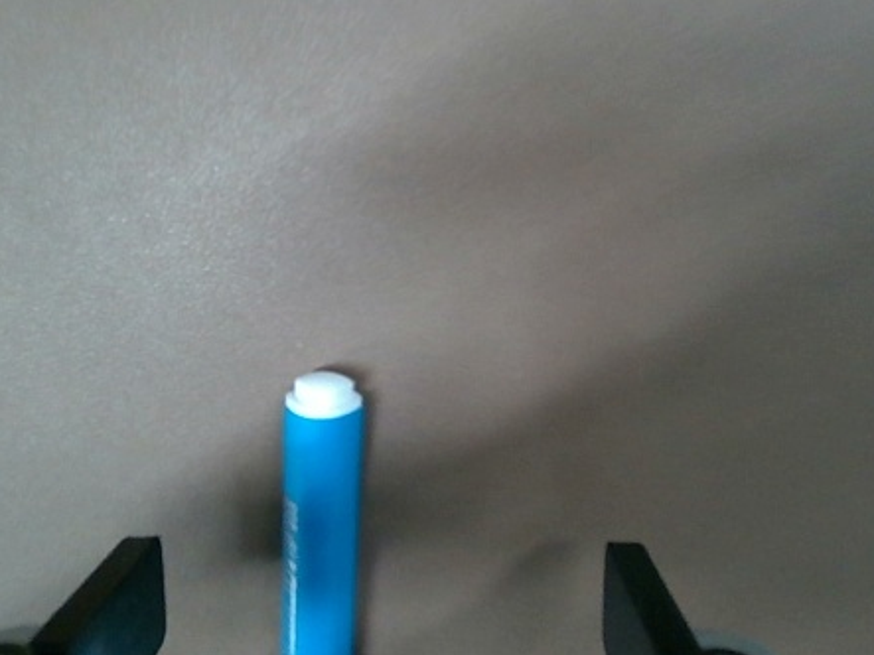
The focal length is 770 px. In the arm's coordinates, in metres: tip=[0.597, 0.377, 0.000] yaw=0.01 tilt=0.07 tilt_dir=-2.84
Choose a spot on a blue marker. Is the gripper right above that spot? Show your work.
Blue marker: pixel (324, 577)
Spot straight below the gripper: (394, 552)
Offset right in the image ≈ -0.014 m
Offset up in the image ≈ -0.001 m
Image right, in the arm's axes = (cos(yaw), sin(yaw)) = (cos(0.01), sin(0.01)) = (1.000, 0.010)
Image up, in the arm's axes = (-sin(yaw), cos(yaw)) = (-0.010, 1.000)
Move = offset right × image right + offset up × image up = -0.014 × (1.000, 0.010) + (-0.001) × (-0.010, 1.000) = (-0.014, -0.001) m
Target = tip + move = (0.597, 0.377) + (-0.014, -0.001) = (0.583, 0.376) m
Distance to move = √((-0.014)² + (-0.001)²) = 0.014 m
Lined up (within 0.02 m)? 0.014 < 0.02, so yes
